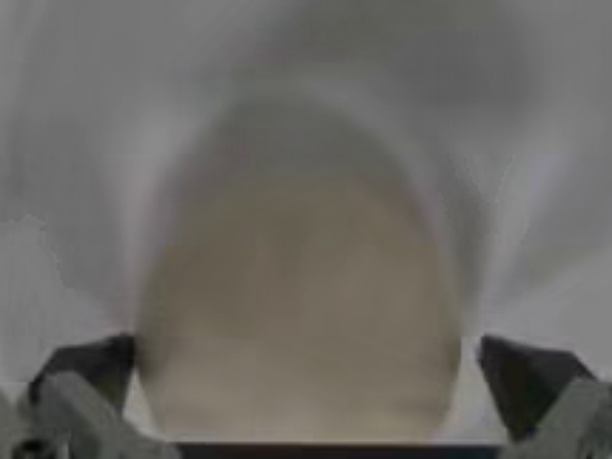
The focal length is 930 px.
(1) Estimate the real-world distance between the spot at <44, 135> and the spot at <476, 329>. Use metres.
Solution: 0.12
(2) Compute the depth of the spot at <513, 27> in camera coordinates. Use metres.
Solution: 0.24
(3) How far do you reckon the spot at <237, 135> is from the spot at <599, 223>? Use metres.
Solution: 0.10
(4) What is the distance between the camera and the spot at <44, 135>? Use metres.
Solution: 0.23
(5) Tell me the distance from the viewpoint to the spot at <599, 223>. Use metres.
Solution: 0.25
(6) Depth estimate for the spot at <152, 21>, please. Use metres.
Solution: 0.23
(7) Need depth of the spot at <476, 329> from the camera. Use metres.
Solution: 0.25
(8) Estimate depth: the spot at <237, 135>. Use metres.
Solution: 0.24
